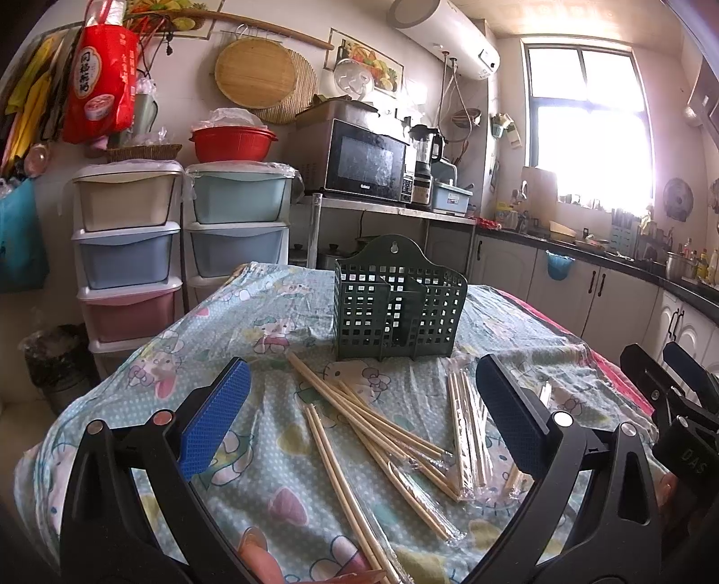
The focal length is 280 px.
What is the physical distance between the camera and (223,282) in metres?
0.74

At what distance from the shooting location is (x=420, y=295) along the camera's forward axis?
1.140ft

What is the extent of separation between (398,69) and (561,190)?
1476 millimetres

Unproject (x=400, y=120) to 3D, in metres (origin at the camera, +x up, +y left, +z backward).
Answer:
(1.012, -0.252, -1.463)

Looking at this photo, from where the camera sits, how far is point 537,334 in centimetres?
48.0

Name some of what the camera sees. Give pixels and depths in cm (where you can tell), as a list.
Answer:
- patterned cloth [252,324]: 42.0 cm
- dark green basket [398,310]: 35.8 cm
- bright window [589,130]
- microwave [364,162]: 94.9 cm

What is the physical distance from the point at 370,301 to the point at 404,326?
60mm

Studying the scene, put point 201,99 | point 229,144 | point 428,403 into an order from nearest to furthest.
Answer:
point 428,403, point 229,144, point 201,99

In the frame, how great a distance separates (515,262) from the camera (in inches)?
57.15

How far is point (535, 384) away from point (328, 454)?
11.71 inches

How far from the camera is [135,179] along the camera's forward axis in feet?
1.62

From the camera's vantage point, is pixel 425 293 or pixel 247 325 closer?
pixel 425 293

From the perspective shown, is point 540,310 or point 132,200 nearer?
point 132,200

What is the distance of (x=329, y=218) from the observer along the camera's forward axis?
52.51 inches

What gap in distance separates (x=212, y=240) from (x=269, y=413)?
62.5cm

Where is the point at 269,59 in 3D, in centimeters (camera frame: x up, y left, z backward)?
(96.3, 37.9, -83.5)

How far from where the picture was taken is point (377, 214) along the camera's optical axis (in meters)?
1.55

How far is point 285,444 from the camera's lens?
0.20 metres
